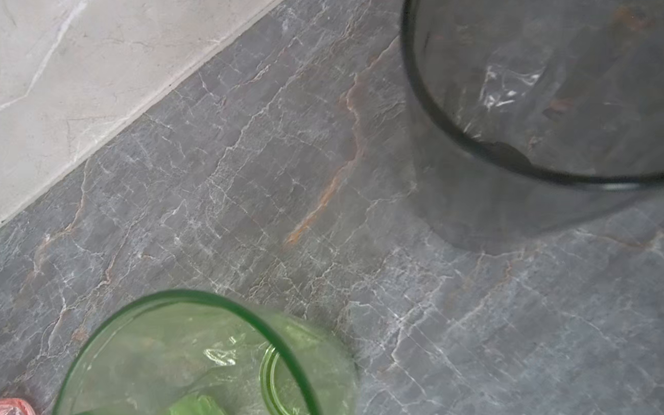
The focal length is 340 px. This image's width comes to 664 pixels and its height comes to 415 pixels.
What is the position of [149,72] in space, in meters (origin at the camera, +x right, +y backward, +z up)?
(-0.161, -0.293, 0.110)

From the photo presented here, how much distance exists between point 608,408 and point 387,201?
0.479 ft

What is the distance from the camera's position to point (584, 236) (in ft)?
0.660

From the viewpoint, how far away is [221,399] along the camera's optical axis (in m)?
0.211

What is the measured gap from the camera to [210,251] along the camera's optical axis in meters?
0.242

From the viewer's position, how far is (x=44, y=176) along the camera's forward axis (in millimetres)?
295

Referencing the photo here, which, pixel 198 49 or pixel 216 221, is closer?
pixel 216 221

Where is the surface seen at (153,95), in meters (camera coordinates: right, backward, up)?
(-0.158, -0.293, 0.091)

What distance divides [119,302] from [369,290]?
0.633 feet

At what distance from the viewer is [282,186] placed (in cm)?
24.5

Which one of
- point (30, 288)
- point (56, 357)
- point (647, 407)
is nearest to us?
point (647, 407)

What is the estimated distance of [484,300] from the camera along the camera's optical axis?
0.658 feet

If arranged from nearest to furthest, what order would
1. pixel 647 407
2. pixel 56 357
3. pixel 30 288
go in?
1. pixel 647 407
2. pixel 56 357
3. pixel 30 288

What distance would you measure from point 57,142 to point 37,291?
0.417ft

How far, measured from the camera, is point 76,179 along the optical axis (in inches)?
11.32

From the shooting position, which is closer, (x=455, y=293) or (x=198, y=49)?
(x=455, y=293)

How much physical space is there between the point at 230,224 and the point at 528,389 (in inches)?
7.95

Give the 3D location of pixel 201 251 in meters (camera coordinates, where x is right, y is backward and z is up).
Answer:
(-0.099, -0.244, -0.031)

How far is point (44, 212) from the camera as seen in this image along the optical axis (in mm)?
286

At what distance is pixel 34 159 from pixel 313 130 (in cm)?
26.2

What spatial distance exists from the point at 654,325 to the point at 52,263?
0.409 meters

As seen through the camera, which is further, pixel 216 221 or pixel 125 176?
pixel 125 176

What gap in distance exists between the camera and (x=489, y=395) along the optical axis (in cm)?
18.7
